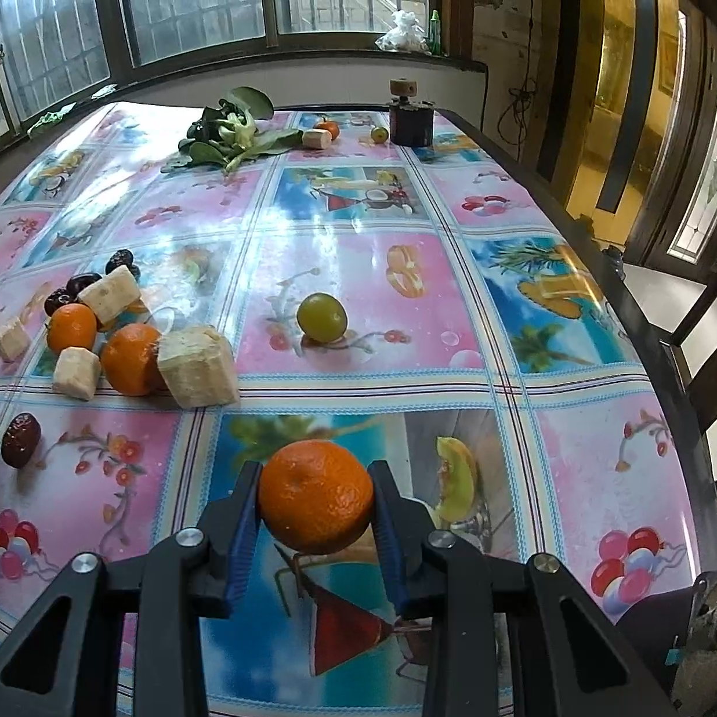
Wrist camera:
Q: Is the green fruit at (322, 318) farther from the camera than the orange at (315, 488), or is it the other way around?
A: The green fruit.
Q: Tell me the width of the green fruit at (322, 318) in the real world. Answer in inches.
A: 0.9 inches.
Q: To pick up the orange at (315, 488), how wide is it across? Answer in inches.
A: 1.3 inches.
